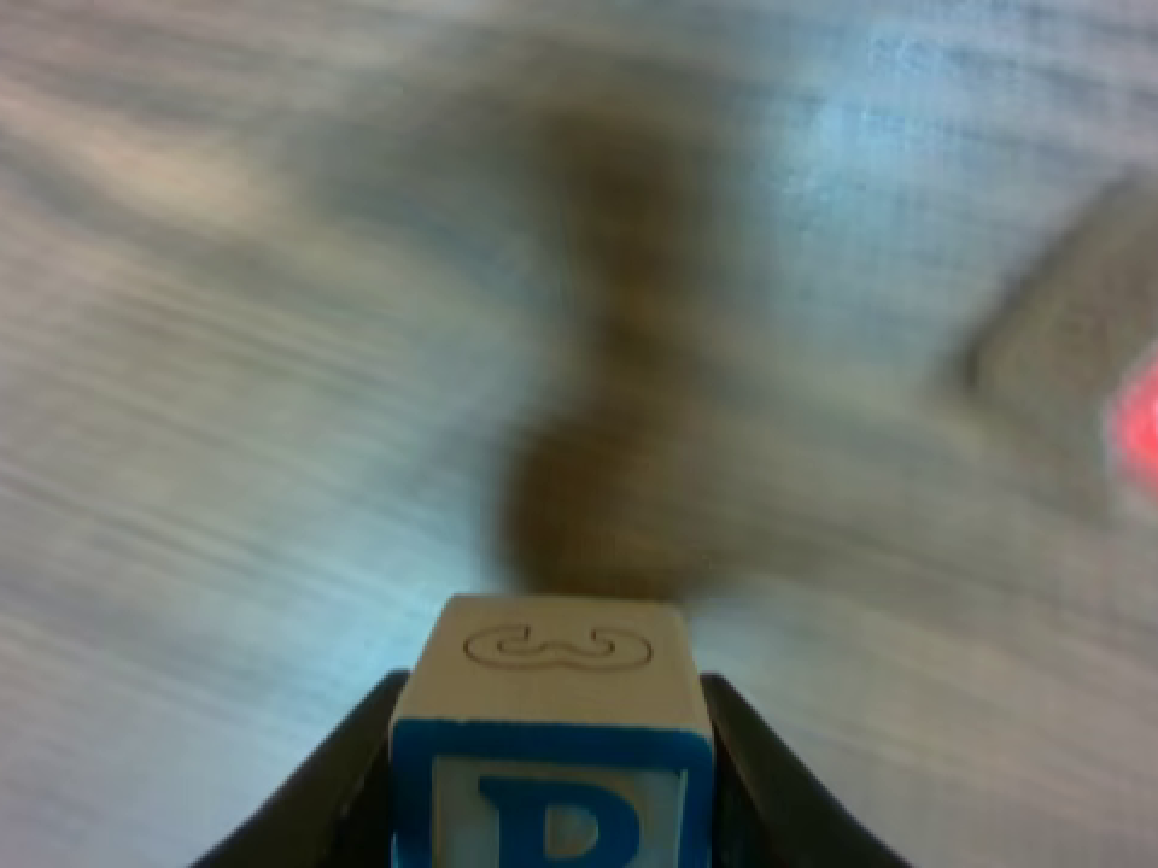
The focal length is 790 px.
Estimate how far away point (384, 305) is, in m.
0.105
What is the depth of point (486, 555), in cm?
11.3
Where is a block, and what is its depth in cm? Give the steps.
Position in the image: (548, 724)
Opposite edges: (392, 731), (710, 731)
Apparent size = 710 - 392 = 318 px
Actual size ~ 3.0 cm
Distance = focal length * actual size / apparent size = 790 * 3.0 / 318 = 7.5 cm
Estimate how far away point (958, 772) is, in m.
0.114
